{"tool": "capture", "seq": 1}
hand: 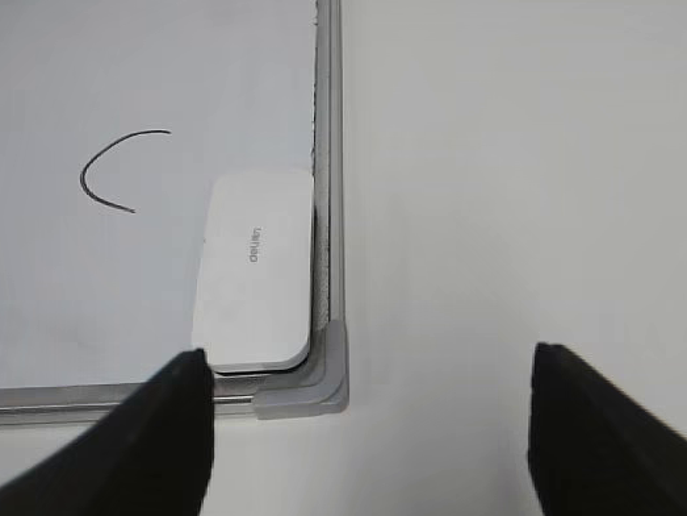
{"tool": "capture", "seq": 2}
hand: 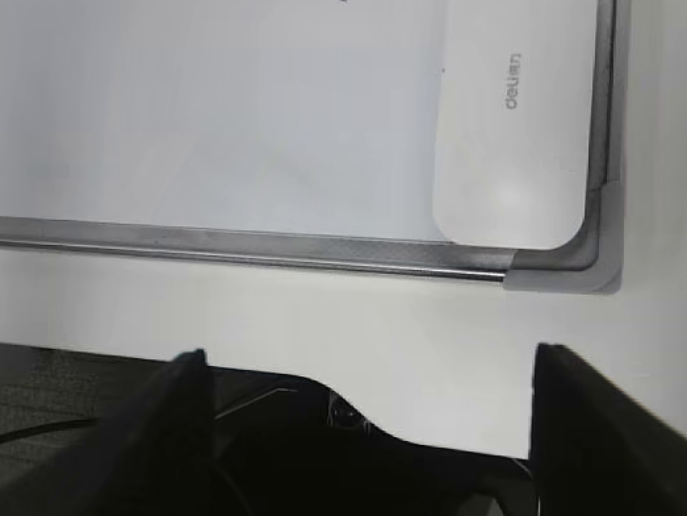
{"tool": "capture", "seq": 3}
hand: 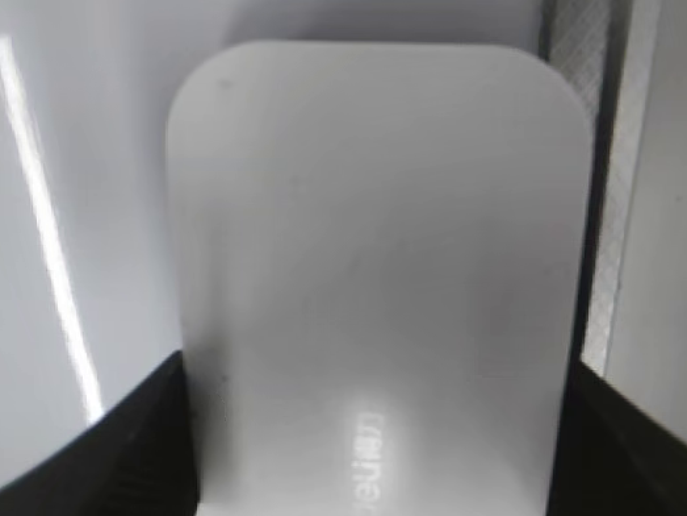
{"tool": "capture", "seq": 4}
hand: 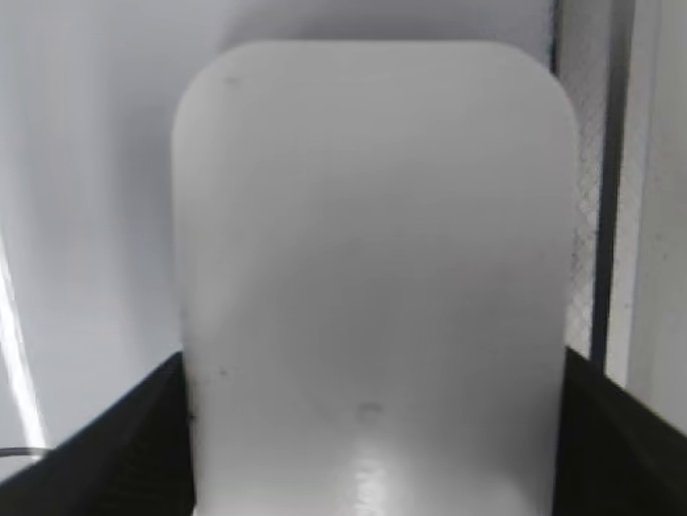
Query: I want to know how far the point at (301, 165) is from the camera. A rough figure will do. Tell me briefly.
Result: About 92 mm.
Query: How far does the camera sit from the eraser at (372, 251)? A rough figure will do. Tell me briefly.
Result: Depth: 94 mm.
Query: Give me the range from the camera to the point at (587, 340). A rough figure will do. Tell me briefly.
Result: 128 mm, roughly.
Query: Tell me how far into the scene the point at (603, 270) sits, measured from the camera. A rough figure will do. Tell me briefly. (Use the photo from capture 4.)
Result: Maybe 123 mm.
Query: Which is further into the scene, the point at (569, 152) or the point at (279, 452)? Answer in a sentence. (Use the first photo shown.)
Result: The point at (569, 152) is the farther one.
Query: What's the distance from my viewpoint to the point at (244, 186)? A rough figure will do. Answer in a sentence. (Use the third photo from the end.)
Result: Its depth is about 322 mm.
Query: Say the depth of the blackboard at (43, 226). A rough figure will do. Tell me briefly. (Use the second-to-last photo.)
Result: Approximately 127 mm.
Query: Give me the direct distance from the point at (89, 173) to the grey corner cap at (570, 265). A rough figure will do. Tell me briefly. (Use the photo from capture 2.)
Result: Roughly 253 mm in a straight line.
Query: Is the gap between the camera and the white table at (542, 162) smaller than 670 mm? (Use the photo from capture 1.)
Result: Yep
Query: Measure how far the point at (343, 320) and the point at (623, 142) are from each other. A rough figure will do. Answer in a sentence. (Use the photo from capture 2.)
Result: I'd say 145 mm.
